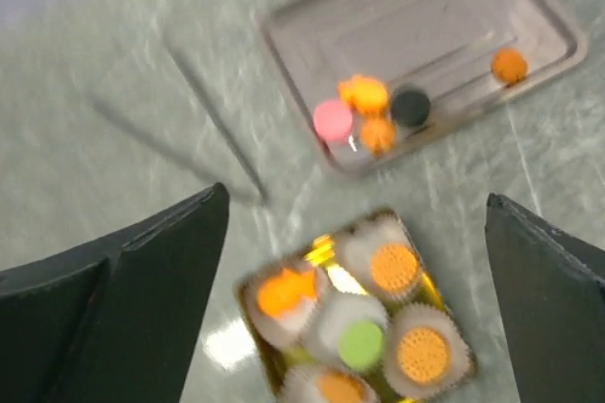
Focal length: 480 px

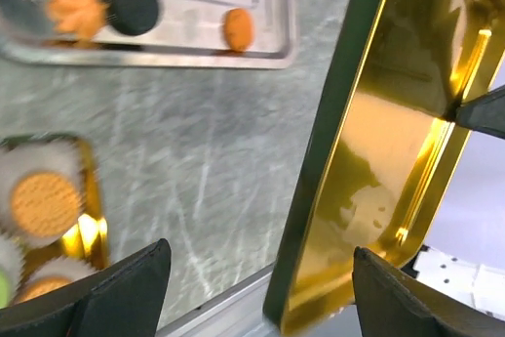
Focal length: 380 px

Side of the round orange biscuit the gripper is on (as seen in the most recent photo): right
